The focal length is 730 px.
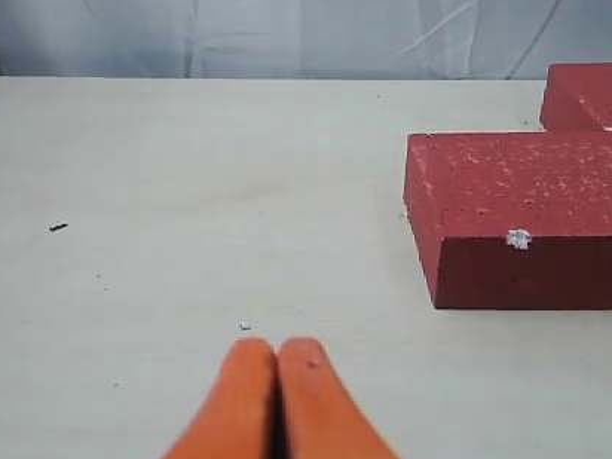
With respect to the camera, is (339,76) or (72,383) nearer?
(72,383)

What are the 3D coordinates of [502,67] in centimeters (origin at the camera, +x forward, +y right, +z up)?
(70.9, 18.8, 15.5)

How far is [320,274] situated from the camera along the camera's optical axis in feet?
1.430

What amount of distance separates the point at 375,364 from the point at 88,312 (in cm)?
15.9

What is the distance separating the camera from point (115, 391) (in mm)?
355

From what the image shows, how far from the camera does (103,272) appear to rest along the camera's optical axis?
1.418ft

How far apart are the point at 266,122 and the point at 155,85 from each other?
0.128 meters

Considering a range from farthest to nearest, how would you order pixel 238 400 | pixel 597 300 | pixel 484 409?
pixel 597 300, pixel 484 409, pixel 238 400

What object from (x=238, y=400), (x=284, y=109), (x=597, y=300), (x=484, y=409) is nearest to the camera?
(x=238, y=400)

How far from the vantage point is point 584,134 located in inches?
18.90

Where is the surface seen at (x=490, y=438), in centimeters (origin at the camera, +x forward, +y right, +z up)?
(33.9, 8.2, -9.4)

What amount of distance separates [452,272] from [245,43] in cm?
38.9

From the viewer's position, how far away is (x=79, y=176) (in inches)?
20.66

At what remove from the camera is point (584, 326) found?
403 mm

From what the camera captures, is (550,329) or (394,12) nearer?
(550,329)

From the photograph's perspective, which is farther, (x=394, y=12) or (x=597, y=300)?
(x=394, y=12)

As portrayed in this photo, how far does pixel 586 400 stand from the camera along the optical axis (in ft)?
1.181

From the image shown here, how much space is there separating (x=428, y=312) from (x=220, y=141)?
0.241 meters

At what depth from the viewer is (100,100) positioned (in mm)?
636

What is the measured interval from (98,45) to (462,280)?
466 mm

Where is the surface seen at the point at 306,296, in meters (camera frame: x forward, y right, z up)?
(0.417, 0.000, -0.038)

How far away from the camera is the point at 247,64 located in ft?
2.333

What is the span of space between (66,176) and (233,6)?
0.835ft
